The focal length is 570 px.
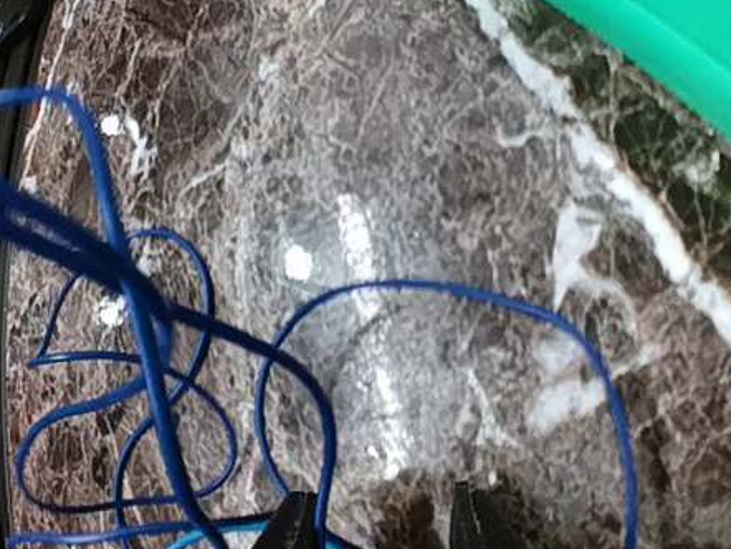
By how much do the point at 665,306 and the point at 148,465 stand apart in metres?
0.132

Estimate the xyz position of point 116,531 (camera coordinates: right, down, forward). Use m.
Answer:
(-0.072, 0.075, 0.142)

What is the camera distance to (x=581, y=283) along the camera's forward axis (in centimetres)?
10.1

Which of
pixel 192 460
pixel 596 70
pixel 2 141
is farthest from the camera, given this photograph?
pixel 2 141

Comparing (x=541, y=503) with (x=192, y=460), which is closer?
(x=541, y=503)

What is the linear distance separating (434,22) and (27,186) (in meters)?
0.178

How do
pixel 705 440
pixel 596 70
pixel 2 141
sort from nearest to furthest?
pixel 705 440, pixel 596 70, pixel 2 141

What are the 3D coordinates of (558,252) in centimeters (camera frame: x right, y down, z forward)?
(3.7, -0.4, 10.5)

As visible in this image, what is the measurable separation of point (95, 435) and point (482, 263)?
0.408 ft

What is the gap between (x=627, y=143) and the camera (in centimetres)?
10.2

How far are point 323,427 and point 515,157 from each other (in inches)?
2.76

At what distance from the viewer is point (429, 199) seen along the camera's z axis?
120mm

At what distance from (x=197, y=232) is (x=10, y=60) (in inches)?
8.36

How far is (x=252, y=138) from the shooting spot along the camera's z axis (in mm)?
149

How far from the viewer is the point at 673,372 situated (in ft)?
0.294

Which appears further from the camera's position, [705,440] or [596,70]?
[596,70]

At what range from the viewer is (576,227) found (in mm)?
104

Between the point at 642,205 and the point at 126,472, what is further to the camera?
the point at 126,472

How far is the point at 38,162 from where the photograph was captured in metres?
0.207

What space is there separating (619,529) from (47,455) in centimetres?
17.1

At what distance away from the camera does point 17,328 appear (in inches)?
7.42

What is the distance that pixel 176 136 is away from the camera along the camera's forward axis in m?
0.165

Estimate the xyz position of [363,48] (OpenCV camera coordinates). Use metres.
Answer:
(-0.001, -0.058, 0.138)
